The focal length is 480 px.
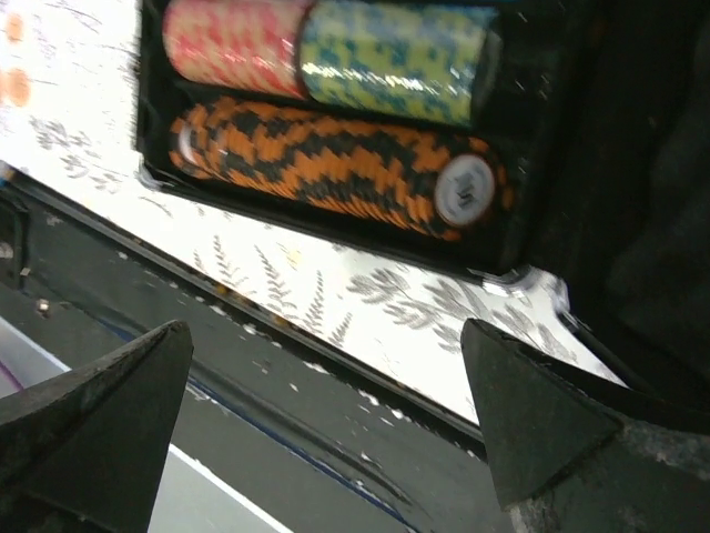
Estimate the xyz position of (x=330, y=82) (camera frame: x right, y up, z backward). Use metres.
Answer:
(-0.010, 0.072, -0.188)

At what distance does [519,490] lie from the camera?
0.353ft

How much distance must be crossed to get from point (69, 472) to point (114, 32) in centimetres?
29.2

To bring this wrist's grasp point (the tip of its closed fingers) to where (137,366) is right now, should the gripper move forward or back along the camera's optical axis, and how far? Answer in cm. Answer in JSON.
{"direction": "back", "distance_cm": 4.4}

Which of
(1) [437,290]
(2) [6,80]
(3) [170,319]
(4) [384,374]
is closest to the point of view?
(1) [437,290]

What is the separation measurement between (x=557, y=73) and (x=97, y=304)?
1.088 ft

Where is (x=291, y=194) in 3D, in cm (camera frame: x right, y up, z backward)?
(-2.9, 3.2, -21.3)

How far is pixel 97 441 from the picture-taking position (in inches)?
3.41

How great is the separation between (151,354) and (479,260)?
0.128 m

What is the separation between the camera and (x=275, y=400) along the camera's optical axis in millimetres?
289

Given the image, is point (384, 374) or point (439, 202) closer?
point (439, 202)

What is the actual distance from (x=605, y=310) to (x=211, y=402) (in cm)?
24.4

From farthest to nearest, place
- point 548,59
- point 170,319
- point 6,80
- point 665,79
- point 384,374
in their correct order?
point 6,80, point 170,319, point 384,374, point 548,59, point 665,79

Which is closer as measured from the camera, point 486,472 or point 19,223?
point 486,472

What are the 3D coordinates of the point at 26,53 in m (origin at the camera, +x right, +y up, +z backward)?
(-0.233, 0.151, -0.325)

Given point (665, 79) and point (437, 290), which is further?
point (437, 290)

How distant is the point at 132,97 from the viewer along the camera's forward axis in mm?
291

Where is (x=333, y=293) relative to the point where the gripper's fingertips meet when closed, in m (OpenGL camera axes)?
(-0.003, 0.005, -0.110)

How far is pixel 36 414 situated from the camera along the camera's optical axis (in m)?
0.073

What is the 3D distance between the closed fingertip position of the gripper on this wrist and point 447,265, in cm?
6.5

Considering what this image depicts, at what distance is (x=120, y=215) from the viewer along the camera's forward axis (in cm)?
31.8

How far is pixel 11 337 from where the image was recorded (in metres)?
0.410

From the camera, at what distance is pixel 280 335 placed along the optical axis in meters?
0.280

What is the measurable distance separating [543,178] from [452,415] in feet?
0.432

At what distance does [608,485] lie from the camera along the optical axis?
0.241ft

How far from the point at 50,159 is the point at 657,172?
0.369 meters

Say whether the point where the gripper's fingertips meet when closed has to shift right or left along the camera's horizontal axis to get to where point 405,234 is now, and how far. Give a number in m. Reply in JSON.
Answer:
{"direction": "right", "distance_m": 0.030}
